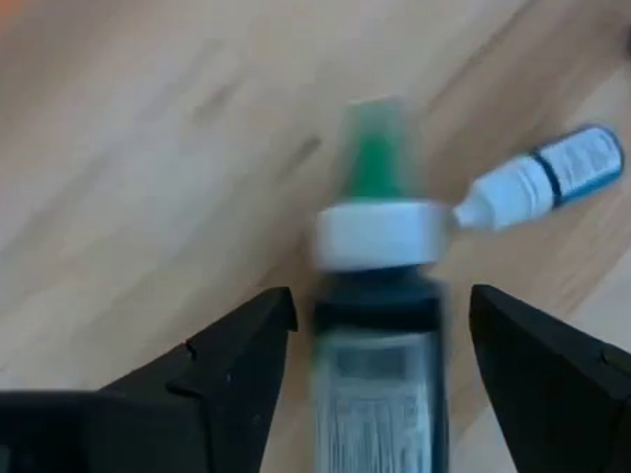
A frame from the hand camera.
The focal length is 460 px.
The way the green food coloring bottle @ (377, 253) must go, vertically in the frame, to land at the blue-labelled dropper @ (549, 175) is up.
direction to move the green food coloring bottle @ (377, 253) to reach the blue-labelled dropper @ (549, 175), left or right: right
